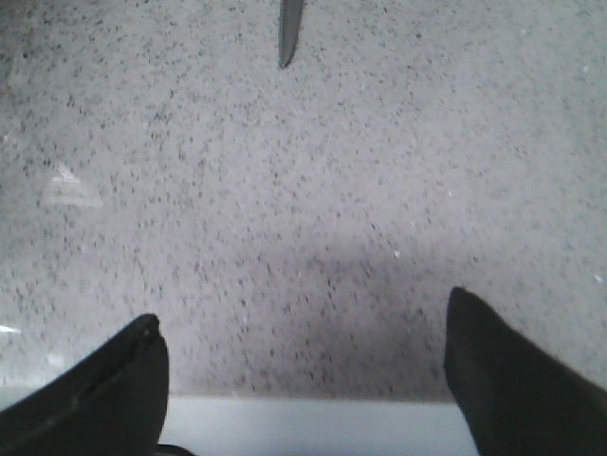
[request] Is the surface at <170, 35> nearer to the point the photo was taken from than the surface at <266, 432>?
[reply] No.
[request] Relative to the camera, is the surface at <67, 257> nearer than the surface at <336, 142>?
[reply] Yes.
[request] Could you estimate how far the surface at <470, 18> is from the camera? (Unit: millimetres)
[reply] The depth is 314 millimetres.
[request] I want to know how far the surface at <373, 47> is from the camera. (Unit: millimetres)
[reply] 297 millimetres from the camera.
[request] Estimate how far from the lens the surface at <550, 434> is. (Unit: millimetres)
[reply] I'd estimate 73 millimetres.
